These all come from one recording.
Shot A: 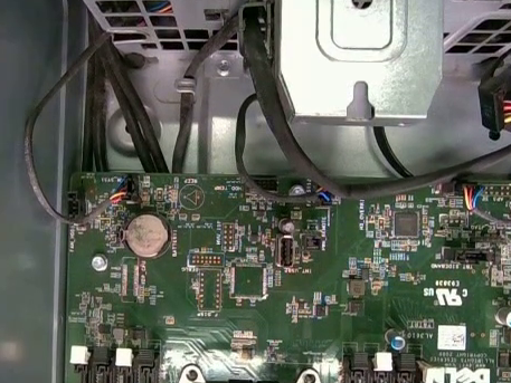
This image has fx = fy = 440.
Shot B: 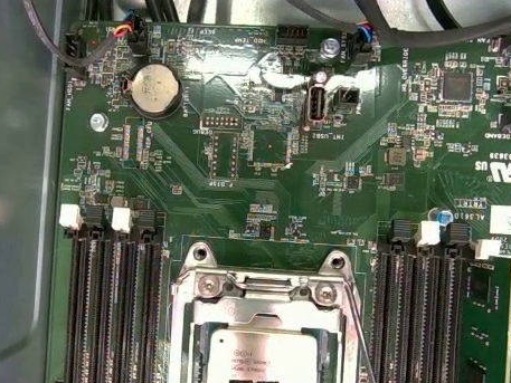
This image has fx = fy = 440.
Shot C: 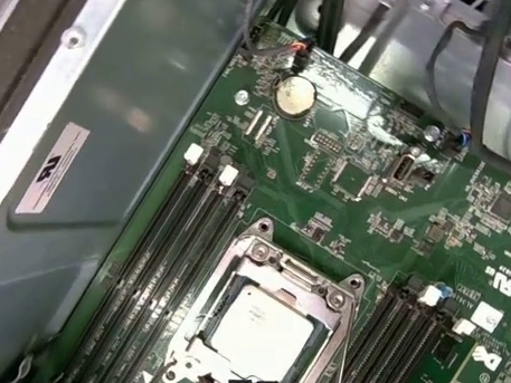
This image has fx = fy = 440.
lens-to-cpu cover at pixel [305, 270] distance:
23 cm.
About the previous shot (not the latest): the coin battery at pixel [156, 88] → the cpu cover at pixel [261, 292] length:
9 cm.
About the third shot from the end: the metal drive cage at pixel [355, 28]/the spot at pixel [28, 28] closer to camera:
The metal drive cage at pixel [355, 28].
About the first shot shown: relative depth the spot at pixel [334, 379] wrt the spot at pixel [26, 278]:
4 cm.
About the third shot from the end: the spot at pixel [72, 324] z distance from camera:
21 cm.
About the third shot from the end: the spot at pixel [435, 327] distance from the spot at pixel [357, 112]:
13 cm.
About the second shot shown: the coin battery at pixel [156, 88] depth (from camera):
18 cm.
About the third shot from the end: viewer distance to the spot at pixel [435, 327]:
21 cm.
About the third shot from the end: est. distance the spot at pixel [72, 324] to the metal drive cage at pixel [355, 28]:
18 cm.
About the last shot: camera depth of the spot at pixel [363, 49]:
26 cm.
